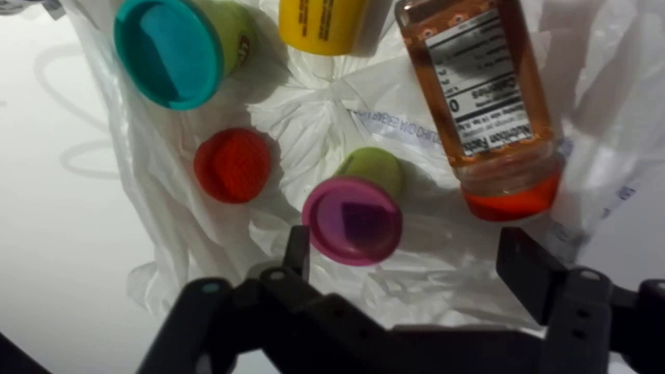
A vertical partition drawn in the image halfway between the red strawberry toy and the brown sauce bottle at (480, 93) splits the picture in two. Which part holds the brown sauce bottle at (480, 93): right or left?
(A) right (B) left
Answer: A
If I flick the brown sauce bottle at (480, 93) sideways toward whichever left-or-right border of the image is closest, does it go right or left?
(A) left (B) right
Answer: B
